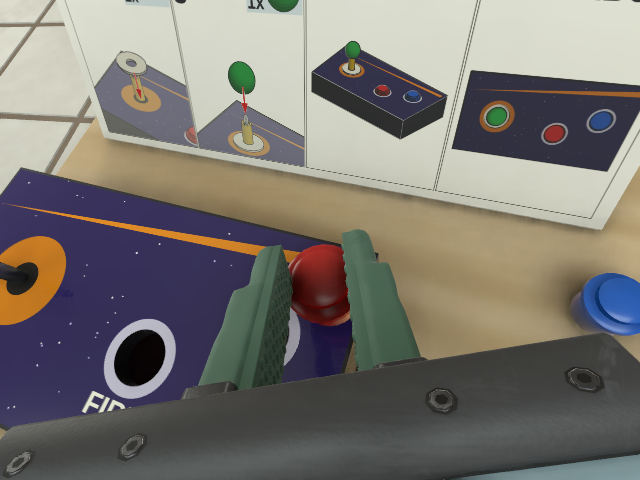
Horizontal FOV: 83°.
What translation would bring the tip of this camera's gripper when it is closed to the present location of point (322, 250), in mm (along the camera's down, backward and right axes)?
(-3, -5, 3)

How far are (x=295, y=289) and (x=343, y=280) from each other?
0.067ft

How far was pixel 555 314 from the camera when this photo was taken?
22.8 cm

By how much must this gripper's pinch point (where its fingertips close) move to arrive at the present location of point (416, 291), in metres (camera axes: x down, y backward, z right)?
(0.027, -0.095, 0.067)

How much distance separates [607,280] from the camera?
0.206m

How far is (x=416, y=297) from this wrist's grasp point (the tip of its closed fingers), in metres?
0.119

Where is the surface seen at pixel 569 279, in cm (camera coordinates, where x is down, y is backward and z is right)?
(2.6, -23.6, 16.1)

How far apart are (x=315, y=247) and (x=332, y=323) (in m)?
0.036

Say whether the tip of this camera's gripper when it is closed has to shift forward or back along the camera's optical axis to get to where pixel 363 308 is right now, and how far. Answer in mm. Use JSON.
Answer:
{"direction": "back", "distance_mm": 53}

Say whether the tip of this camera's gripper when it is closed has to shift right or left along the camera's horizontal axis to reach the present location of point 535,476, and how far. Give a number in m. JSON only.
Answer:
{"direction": "right", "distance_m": 0.027}

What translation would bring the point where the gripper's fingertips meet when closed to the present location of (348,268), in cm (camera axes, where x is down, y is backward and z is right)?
(0.2, 3.2, 1.1)

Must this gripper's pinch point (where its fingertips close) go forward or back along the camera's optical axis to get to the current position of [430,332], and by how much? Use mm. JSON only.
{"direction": "forward", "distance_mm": 83}

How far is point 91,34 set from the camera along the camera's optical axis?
11.49 inches

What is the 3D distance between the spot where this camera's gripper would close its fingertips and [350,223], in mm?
129

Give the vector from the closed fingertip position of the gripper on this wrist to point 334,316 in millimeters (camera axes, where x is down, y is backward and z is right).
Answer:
(24, 3, 7)

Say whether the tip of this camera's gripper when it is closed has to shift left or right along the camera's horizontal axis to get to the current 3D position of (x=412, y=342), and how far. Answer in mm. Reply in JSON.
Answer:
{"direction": "right", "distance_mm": 23}

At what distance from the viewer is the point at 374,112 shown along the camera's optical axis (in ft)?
0.816

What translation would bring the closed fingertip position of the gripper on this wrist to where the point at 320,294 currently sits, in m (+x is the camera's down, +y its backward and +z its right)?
(0.014, 0.004, 0.002)

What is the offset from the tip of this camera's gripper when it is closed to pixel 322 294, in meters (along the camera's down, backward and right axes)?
(0.014, 0.005, 0.002)

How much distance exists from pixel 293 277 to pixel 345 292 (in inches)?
0.90
